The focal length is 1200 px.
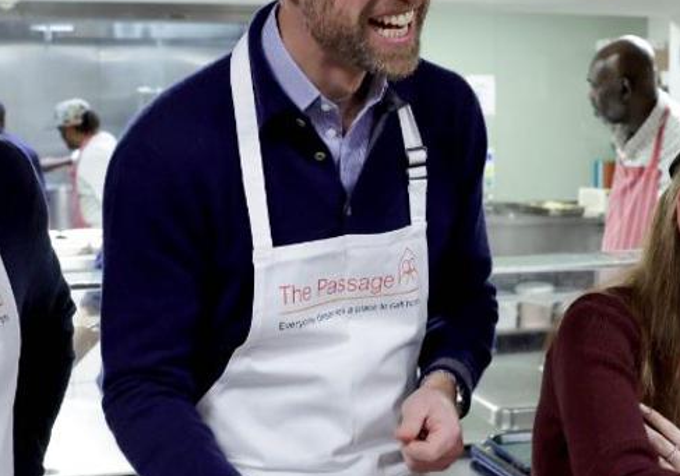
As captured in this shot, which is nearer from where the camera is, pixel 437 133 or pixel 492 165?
pixel 437 133

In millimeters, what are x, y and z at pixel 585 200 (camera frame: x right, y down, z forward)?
(1391, -211, 6763)

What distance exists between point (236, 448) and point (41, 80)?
419 cm

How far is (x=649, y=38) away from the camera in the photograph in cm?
723

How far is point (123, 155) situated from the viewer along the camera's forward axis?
5.58 ft

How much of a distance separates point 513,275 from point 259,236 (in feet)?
5.31

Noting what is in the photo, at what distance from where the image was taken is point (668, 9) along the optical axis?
629 cm

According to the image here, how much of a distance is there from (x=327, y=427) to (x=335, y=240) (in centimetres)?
27

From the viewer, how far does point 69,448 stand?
9.45 ft

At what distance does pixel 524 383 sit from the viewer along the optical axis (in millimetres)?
3184

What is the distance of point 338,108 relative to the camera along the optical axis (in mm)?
1754

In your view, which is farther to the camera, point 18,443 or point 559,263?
point 559,263

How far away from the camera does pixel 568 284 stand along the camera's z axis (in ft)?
10.7

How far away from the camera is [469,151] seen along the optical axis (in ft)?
6.34

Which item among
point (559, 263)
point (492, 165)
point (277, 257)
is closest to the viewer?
point (277, 257)

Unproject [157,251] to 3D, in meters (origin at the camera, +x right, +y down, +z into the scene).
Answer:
(-0.25, 0.02, 1.66)

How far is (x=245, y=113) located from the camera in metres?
1.70

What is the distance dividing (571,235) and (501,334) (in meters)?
3.22

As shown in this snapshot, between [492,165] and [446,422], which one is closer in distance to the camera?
[446,422]

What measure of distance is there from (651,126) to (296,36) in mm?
2463

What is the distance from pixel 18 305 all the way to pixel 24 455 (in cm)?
27

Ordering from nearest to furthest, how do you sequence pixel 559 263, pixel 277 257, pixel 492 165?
1. pixel 277 257
2. pixel 559 263
3. pixel 492 165

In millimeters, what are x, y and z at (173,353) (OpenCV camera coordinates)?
(-230, 161, 1667)
